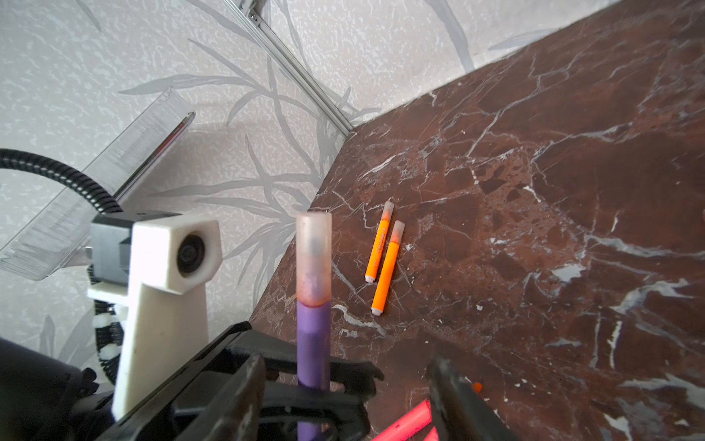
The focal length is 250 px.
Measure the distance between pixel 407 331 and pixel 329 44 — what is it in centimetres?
62.8

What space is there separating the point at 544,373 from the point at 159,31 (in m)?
0.817

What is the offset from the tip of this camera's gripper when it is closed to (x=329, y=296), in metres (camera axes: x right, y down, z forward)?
(-0.005, -0.021, 0.012)

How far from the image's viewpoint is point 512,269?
245 millimetres

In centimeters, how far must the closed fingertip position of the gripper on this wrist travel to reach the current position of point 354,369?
3.4

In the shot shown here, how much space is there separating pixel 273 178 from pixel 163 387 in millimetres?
610

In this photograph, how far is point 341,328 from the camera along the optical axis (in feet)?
1.191

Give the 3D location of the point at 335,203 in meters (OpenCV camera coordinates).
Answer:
(-0.018, -0.042, 0.583)

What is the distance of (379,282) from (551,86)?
1.100 ft

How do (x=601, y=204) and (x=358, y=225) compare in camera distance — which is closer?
(x=601, y=204)

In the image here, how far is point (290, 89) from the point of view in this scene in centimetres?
71.1

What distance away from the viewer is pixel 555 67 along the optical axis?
1.111ft

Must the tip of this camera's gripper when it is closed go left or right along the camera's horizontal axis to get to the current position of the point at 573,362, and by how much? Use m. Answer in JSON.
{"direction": "right", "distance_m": 0.172}

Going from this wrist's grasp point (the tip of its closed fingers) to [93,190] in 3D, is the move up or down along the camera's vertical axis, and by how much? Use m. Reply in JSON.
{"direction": "up", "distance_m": 0.068}

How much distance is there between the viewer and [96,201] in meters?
0.141

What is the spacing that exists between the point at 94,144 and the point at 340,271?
524mm

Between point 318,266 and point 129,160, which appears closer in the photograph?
point 318,266

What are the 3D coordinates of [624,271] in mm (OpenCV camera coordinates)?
(216, 35, 190)

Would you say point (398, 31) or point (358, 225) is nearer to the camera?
point (358, 225)

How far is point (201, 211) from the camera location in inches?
22.94

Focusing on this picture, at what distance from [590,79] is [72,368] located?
1.746 feet

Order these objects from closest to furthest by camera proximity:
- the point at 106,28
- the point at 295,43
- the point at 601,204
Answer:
1. the point at 601,204
2. the point at 106,28
3. the point at 295,43

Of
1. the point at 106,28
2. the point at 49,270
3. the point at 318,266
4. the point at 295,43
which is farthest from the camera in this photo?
the point at 295,43

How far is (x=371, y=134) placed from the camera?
64.8 centimetres

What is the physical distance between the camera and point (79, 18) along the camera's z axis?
0.464 m

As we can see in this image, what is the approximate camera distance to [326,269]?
0.105m

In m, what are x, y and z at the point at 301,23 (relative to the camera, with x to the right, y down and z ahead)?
(-0.101, -0.449, 0.597)
